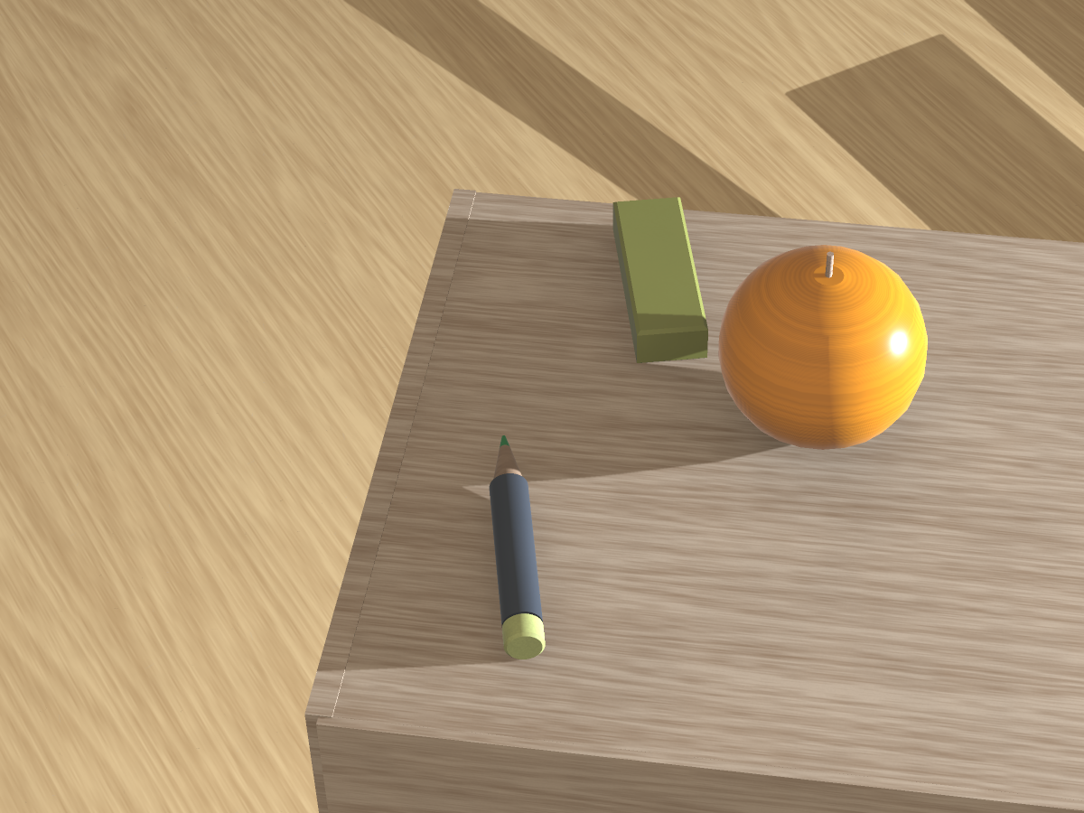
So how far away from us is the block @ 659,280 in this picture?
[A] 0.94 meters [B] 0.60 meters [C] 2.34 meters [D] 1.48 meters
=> A
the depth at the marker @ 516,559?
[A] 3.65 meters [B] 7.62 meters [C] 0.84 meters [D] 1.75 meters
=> C
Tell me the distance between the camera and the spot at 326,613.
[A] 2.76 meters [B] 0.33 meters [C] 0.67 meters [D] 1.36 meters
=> A
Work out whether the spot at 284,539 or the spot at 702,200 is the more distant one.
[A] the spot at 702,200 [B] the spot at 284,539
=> A
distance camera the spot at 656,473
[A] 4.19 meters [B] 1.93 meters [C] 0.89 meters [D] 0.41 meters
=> C
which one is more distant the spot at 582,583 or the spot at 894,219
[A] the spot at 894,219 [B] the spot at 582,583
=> A
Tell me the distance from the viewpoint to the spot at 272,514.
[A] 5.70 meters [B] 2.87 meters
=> B
